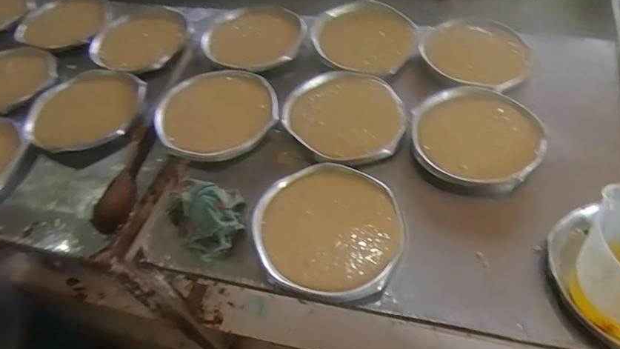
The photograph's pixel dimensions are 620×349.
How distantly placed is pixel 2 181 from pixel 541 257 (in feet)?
2.705

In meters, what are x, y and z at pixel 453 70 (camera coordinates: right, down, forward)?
(0.262, -0.190, 0.766)

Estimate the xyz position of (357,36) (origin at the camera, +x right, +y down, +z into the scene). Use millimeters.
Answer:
(92, -267, 823)

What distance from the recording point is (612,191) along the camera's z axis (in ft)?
1.464

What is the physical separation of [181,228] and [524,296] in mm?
456

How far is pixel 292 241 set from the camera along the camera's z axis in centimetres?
57.3

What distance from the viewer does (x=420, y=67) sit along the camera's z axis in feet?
2.579

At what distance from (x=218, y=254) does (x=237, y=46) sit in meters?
0.470

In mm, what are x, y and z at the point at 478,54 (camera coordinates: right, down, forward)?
(312, -222, 772)

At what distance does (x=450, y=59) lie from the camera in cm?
78.0

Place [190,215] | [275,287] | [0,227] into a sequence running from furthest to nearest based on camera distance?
[0,227] → [190,215] → [275,287]

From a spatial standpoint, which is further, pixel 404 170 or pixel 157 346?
pixel 157 346

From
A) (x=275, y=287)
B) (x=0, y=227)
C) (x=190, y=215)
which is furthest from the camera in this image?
(x=0, y=227)

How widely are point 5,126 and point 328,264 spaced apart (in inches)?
25.22

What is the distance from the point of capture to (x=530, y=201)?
609 mm

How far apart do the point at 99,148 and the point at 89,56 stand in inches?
9.78

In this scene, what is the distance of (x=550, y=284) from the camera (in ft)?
1.720

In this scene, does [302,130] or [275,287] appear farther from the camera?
[302,130]

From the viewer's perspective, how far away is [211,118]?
0.786m

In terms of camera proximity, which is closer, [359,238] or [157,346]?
[359,238]

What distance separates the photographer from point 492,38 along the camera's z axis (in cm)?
79.7

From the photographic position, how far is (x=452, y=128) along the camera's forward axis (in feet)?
2.215

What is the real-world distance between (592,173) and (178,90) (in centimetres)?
69.0
